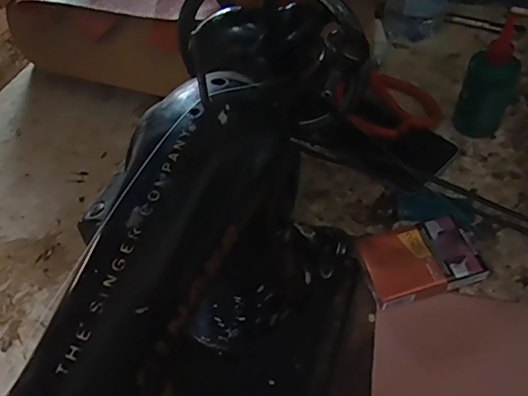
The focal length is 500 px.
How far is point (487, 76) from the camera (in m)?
0.430
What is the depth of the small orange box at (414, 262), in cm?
38.3
